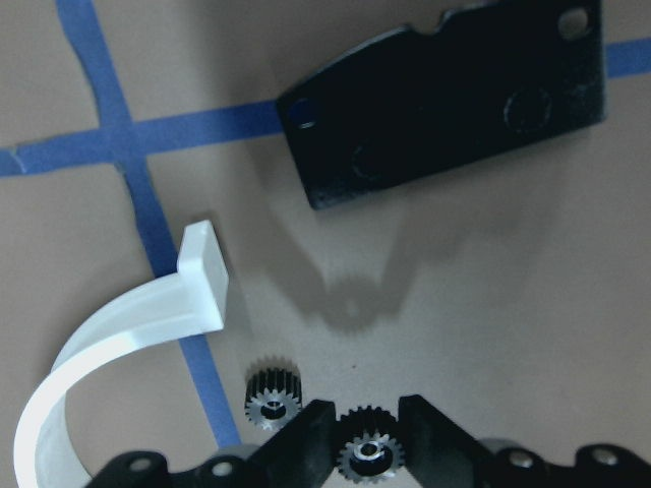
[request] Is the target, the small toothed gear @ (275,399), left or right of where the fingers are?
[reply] The small toothed gear @ (275,399)? left.
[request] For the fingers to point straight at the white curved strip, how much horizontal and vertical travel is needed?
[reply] Slide 5.8 cm left and 4.1 cm up.
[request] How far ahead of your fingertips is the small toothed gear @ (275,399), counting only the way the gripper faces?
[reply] Around 1.2 cm forward.
